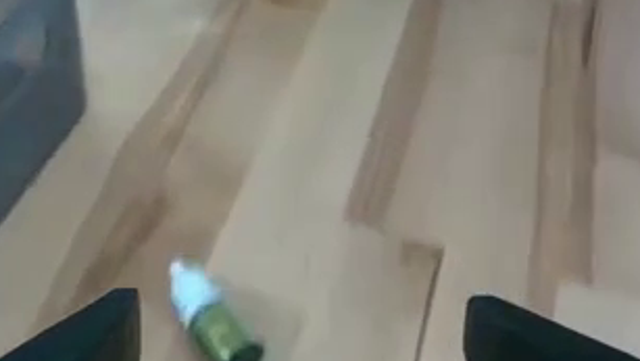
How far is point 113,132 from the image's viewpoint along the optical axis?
0.997 feet

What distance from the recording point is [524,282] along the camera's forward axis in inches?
10.65

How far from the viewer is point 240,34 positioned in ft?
1.160

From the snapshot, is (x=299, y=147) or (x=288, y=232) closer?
(x=288, y=232)

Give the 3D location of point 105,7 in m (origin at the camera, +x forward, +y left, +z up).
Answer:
(0.361, 0.118, 0.095)

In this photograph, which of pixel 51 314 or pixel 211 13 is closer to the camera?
pixel 51 314

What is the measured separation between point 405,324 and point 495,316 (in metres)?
0.159

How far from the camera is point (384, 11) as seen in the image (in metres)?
0.372

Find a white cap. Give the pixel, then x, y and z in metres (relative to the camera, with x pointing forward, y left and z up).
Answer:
[194,291], at (0.239, 0.046, -0.040)

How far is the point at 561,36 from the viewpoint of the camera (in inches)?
14.49

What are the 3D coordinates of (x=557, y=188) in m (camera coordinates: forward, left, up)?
(0.302, -0.100, -0.004)

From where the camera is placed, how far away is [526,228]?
0.288m

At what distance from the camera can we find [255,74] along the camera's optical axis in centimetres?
33.5

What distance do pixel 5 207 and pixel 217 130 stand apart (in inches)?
3.91

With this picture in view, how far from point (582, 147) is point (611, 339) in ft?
0.313

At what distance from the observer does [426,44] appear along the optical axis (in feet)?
1.174

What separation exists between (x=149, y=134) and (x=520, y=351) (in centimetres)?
24.1

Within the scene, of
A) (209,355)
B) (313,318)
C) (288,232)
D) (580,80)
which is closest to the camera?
(209,355)
